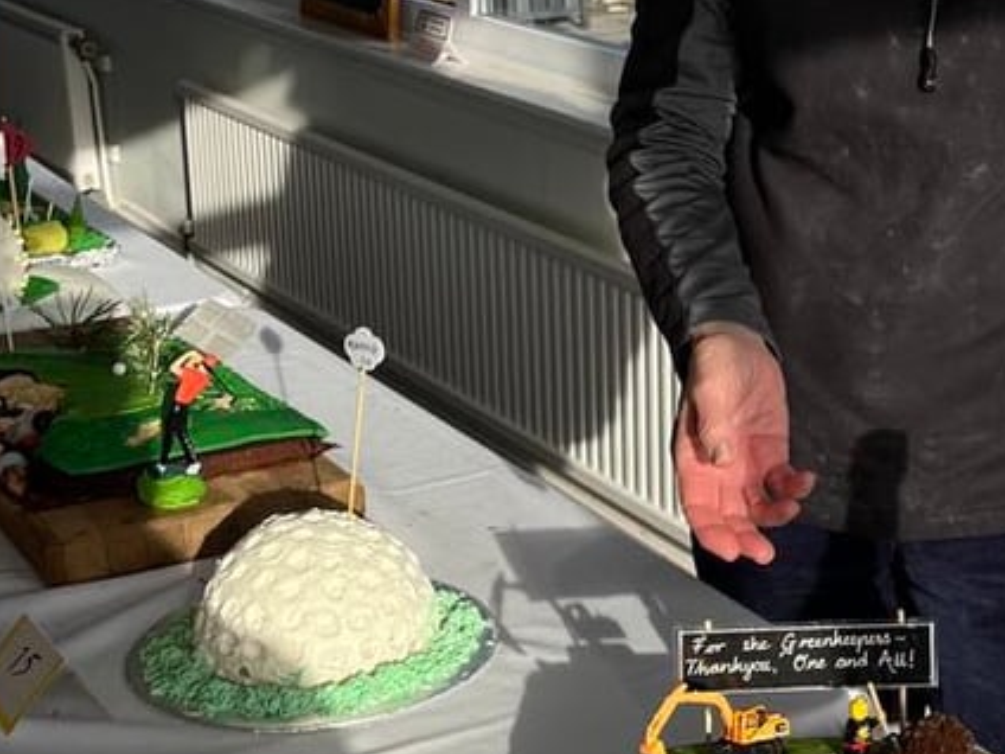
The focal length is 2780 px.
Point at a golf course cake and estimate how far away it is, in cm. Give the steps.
Position in the image: (314, 629)
Opposite edges: (138, 657), (479, 605)
Size in pixels = √((479 − 138)² + (657 − 605)²) = 345 px
Physical size ≈ 24.9 cm
Distance = focal length × physical size ÷ size in pixels = 2780 × 24.9 ÷ 345 = 200.6 cm
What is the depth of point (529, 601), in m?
2.19
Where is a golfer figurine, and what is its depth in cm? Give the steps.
Position in the image: (178, 437)
Opposite edges: (167, 508), (195, 349)
Size in pixels = √((195 − 167)² + (508 − 349)²) = 161 px
Physical size ≈ 13.1 cm
Distance = focal length × physical size ÷ size in pixels = 2780 × 13.1 ÷ 161 = 226.2 cm
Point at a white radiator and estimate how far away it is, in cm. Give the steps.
Position in the image: (442, 295)
Opposite edges: (186, 133), (664, 432)
Size in pixels = √((664 − 186)² + (432 − 133)²) = 564 px
Physical size ≈ 85.8 cm
Distance = focal length × physical size ÷ size in pixels = 2780 × 85.8 ÷ 564 = 422.9 cm
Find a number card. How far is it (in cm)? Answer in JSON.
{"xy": [17, 672], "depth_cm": 199.4}
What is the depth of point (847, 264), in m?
2.17
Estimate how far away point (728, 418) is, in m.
2.06
